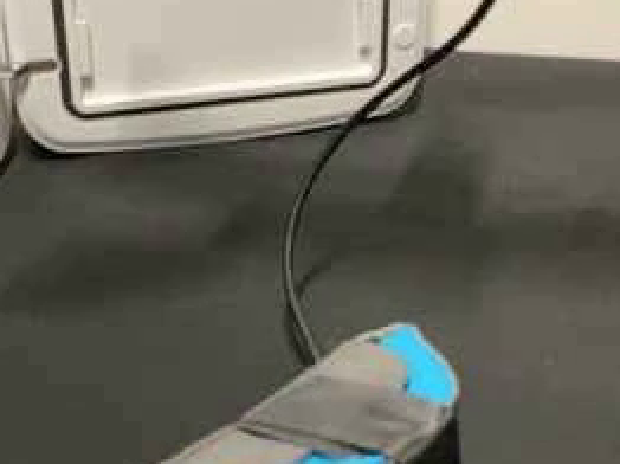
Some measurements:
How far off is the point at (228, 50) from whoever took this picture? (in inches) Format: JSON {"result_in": 25.5}
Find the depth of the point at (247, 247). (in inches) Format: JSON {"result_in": 20.3}
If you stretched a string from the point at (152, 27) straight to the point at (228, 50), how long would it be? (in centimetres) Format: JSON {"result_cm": 5.0}
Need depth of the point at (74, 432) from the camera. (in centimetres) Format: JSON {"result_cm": 37.5}
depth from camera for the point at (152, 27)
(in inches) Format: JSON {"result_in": 24.6}
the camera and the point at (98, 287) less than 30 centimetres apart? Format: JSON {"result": false}
